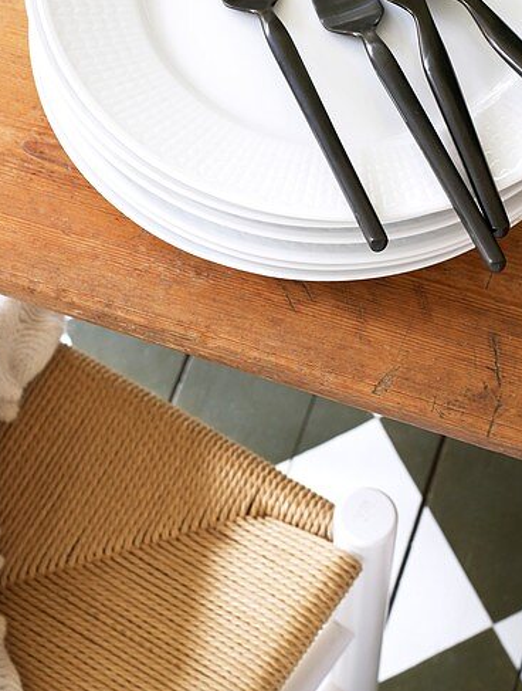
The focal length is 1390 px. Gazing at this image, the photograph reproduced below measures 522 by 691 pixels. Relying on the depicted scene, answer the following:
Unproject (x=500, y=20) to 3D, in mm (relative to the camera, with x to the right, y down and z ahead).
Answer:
(123, -167, 707)

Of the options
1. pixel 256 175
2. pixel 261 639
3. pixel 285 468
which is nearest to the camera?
pixel 256 175

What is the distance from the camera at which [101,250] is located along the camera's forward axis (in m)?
0.74

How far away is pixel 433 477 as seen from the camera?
150 centimetres

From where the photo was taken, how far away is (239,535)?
3.02 feet

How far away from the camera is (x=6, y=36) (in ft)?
2.59

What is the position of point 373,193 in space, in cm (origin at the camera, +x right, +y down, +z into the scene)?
(6, -8, 69)

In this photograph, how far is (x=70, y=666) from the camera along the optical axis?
0.88 meters

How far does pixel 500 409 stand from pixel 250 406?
0.84m

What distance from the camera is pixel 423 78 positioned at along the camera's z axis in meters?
0.72

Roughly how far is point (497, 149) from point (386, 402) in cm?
14

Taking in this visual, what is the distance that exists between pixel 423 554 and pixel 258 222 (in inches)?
33.4

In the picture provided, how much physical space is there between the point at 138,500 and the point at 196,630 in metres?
0.10

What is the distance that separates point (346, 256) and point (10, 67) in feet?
0.76

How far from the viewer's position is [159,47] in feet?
2.40

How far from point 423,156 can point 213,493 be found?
1.07 feet

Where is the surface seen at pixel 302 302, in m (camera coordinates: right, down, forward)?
(0.02, -0.02, 0.73)

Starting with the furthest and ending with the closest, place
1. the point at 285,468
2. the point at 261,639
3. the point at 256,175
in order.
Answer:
the point at 285,468 > the point at 261,639 > the point at 256,175

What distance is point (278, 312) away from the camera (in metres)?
0.73

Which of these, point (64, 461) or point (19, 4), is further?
point (64, 461)

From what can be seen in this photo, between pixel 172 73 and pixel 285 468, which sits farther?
pixel 285 468

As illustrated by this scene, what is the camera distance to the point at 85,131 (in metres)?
0.72

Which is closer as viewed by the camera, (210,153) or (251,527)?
(210,153)
